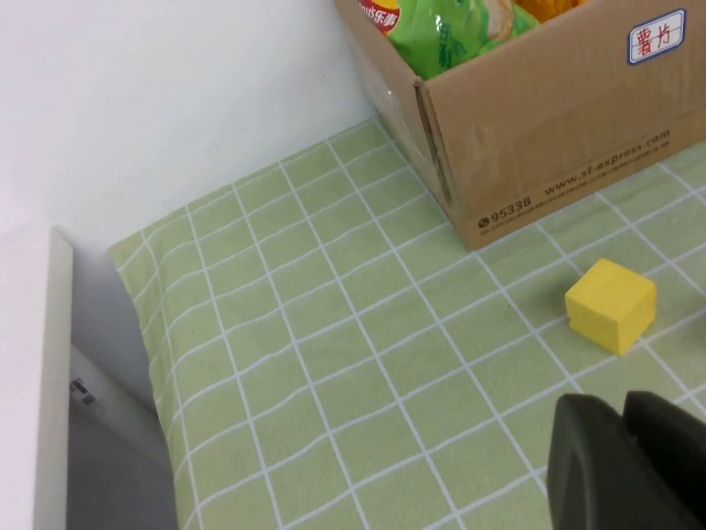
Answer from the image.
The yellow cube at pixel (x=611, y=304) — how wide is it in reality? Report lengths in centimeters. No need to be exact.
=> Around 5 cm across.
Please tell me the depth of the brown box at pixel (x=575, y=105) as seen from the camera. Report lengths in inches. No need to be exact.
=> Close to 16 in.
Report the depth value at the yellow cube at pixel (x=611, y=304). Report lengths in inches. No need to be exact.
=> Maybe 15 in.
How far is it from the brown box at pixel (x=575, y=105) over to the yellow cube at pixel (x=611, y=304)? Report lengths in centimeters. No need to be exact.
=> Estimated: 13 cm.
